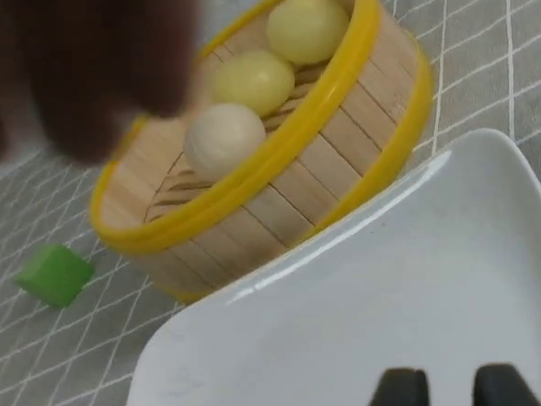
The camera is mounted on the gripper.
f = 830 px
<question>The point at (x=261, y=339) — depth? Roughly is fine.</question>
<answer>432 millimeters.</answer>
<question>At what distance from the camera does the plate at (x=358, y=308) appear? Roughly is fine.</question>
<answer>390 millimeters.</answer>
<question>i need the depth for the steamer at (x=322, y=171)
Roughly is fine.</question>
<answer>444 millimeters.</answer>
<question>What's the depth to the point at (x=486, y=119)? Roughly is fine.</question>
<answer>434 millimeters.</answer>
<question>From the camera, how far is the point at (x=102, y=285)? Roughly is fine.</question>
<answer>653 millimeters.</answer>
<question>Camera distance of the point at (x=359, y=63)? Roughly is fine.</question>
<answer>449 millimeters.</answer>
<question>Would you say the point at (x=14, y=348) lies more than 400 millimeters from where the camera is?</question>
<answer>Yes.</answer>
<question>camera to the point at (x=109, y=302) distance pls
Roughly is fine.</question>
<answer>622 millimeters.</answer>
